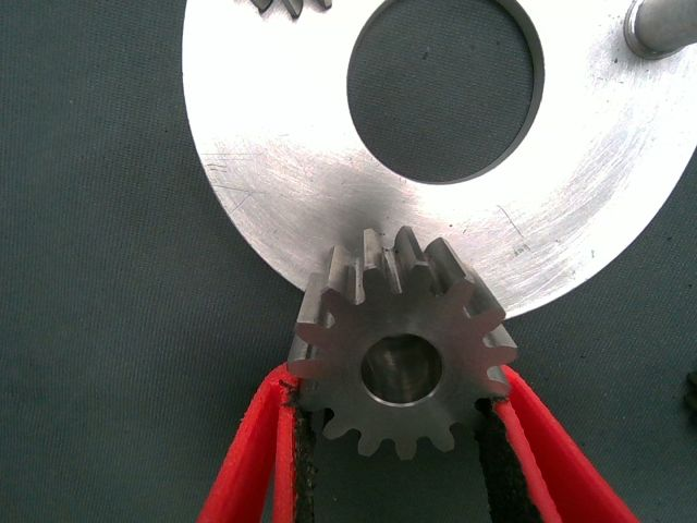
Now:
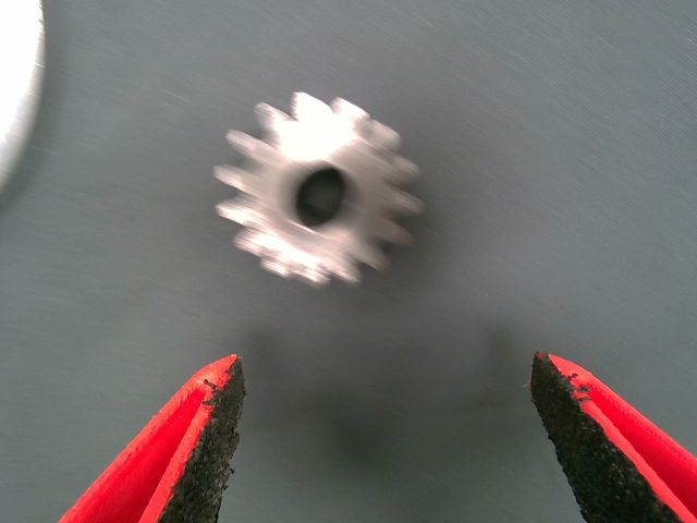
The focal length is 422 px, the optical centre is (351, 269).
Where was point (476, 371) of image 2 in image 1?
out of view
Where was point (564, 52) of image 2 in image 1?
out of view
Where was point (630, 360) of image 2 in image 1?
out of view
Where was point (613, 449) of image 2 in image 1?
on the gripper
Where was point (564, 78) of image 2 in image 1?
out of view
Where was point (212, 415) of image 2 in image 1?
on the gripper
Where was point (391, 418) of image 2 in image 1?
out of view
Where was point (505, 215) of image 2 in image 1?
out of view
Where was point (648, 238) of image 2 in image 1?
out of view
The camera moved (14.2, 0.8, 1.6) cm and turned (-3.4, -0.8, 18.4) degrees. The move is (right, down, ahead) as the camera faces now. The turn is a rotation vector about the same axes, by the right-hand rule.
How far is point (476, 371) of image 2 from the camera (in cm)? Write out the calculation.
In image 1: out of view, so can't triangulate
Depth by eye ≈ 14.1 cm
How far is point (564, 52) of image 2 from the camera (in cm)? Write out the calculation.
In image 1: out of view, so can't triangulate
Depth by eye ≈ 11.0 cm
